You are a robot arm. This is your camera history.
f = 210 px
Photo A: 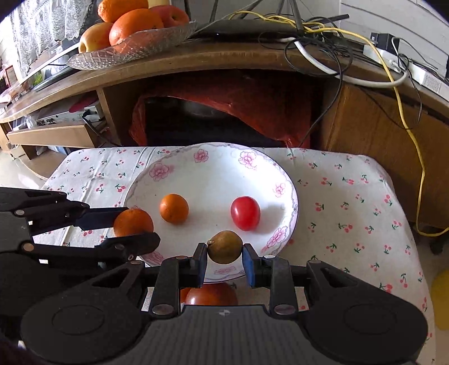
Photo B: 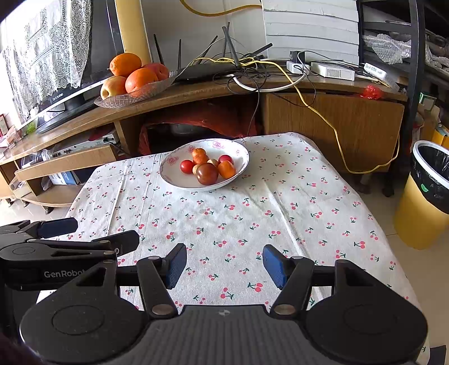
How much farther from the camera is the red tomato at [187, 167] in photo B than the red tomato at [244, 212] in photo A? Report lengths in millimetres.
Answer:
212
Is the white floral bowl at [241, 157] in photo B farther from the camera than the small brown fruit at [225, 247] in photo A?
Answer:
yes
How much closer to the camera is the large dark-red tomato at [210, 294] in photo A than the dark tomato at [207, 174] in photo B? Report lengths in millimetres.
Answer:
222
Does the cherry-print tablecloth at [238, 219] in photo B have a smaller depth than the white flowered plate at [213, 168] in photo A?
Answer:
no
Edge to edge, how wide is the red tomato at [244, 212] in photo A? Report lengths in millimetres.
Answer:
29
